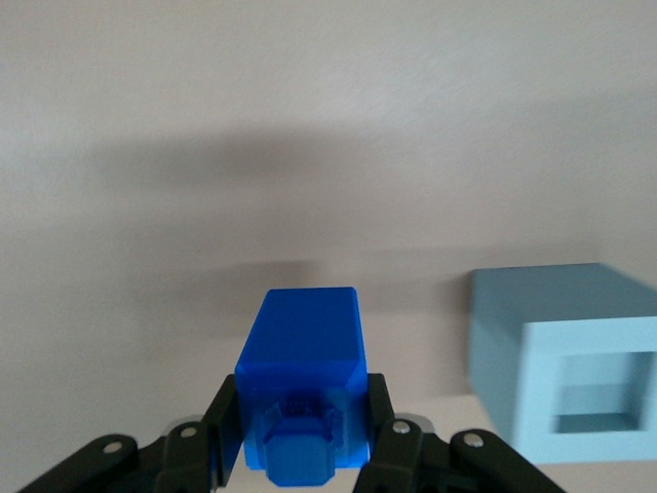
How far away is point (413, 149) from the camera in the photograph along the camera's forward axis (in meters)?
0.251

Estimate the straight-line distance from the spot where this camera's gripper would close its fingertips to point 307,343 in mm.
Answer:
19

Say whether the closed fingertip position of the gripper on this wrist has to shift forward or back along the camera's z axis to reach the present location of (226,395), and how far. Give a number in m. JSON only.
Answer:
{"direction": "back", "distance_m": 0.024}

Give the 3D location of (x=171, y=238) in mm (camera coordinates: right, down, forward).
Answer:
(-109, -6, 266)

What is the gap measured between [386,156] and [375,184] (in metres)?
0.019

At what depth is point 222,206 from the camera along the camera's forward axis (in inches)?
10.25

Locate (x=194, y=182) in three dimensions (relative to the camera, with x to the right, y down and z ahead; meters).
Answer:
(-0.090, -0.042, 0.256)

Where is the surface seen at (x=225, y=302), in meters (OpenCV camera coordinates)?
(-0.076, 0.039, 0.280)

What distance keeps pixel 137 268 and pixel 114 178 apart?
0.204ft

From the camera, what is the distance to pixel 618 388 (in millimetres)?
223

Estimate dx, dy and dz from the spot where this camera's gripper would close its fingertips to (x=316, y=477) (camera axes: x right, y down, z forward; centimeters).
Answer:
(0.5, 1.9, -3.1)

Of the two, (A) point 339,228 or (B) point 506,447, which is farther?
(A) point 339,228

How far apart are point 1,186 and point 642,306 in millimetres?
390

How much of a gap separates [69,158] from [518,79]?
286mm

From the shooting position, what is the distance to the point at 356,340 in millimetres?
149

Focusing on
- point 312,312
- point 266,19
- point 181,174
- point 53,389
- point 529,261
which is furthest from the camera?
point 53,389

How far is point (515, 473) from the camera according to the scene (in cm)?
8.5

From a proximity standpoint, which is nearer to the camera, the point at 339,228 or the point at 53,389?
the point at 339,228

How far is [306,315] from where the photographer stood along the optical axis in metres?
0.170

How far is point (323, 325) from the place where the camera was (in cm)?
16.2

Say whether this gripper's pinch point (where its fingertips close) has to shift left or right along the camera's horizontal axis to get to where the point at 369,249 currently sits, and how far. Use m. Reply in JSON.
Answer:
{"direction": "right", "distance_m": 0.034}

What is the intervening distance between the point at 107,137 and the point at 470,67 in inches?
9.02

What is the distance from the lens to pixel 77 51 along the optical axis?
9.16 inches

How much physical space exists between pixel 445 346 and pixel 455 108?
0.547 ft

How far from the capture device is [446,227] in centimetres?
26.6

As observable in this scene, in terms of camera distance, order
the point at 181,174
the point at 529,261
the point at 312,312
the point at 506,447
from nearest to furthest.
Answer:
the point at 506,447
the point at 312,312
the point at 181,174
the point at 529,261

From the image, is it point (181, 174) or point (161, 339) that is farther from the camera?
point (161, 339)
